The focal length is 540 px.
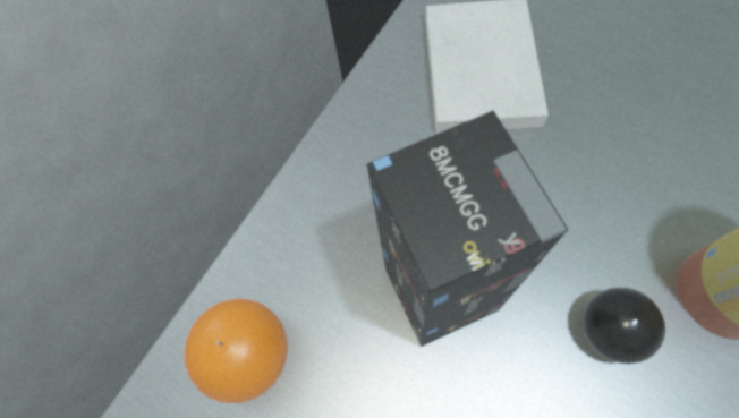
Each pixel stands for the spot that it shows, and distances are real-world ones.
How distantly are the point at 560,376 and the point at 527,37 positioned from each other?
310 millimetres

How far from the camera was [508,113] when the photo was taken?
484 mm

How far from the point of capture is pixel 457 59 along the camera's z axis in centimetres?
50.9

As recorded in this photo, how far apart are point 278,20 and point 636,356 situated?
2.554 feet

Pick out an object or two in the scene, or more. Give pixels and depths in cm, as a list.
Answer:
- box [460, 224]: 24.9 cm
- ball [623, 325]: 38.2 cm

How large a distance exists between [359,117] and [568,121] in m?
0.20

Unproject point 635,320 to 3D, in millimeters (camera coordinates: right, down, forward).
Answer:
(188, 78, 381)

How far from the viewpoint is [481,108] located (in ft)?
1.60

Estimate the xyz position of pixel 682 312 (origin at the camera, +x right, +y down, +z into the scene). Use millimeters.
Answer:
(253, 83, 435)

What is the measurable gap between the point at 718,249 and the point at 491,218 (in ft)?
0.80

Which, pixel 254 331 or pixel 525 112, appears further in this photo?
pixel 525 112

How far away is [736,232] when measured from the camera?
14.80 inches

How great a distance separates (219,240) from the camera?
3.740 ft

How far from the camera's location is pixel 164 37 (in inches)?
28.09

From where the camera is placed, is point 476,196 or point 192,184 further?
point 192,184

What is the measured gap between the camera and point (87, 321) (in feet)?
2.88

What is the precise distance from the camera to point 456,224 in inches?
9.82

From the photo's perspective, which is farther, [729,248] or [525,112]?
[525,112]
